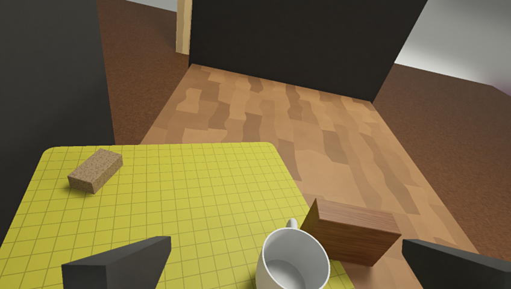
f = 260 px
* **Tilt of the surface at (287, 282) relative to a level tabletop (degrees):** 0
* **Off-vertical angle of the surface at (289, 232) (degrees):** 1
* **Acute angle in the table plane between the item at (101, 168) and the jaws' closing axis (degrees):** 80
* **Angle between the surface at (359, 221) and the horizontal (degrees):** 0
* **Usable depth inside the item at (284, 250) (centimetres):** 6.4
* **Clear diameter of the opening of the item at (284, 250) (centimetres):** 7.8
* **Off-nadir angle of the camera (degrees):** 54
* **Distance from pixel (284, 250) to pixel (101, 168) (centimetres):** 30.0
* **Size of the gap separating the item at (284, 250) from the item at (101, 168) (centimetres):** 26.1
